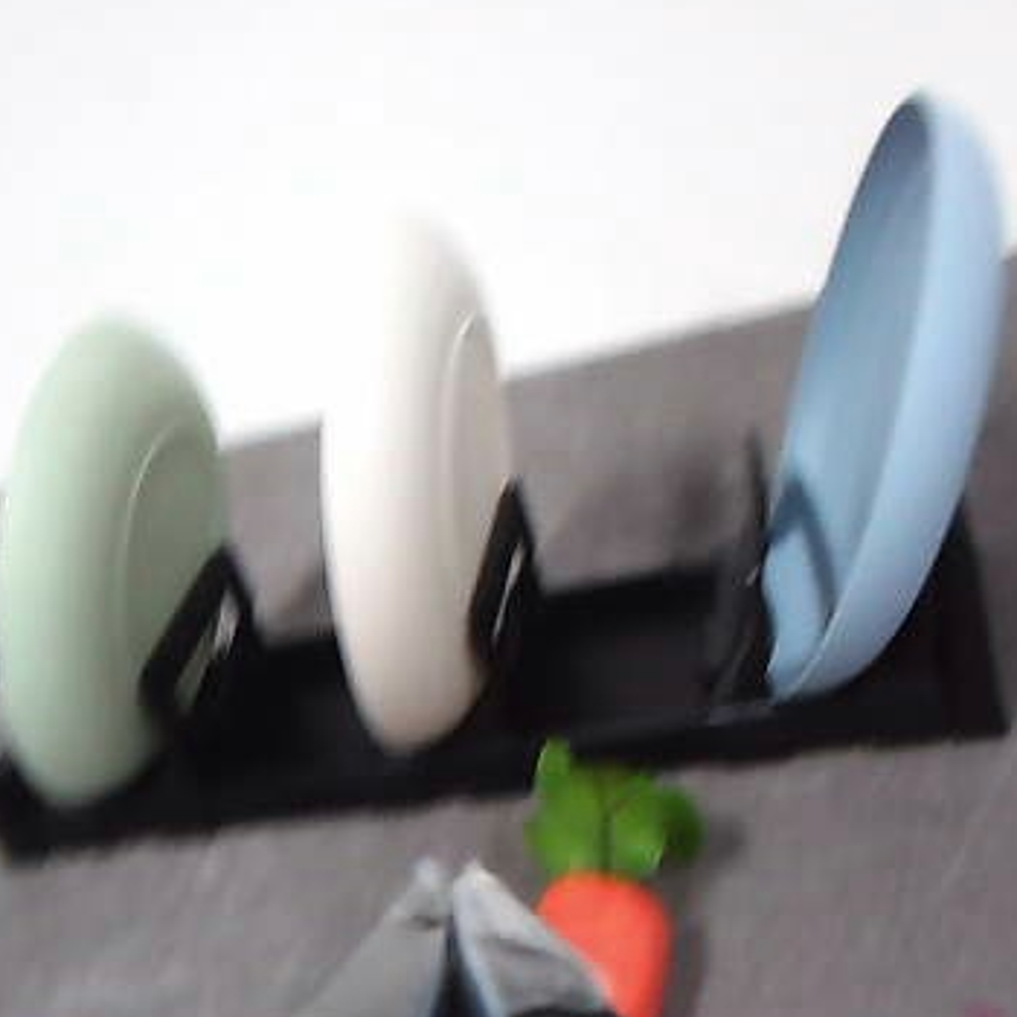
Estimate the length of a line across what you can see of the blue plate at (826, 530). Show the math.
Actual span: about 17.4 cm
Edges: (815, 693), (959, 118)
Span in pixels = sqrt((959 - 815)^2 + (693 - 118)^2) = 593 px
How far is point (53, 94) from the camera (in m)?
0.768
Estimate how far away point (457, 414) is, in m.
0.444
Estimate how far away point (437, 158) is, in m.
0.752
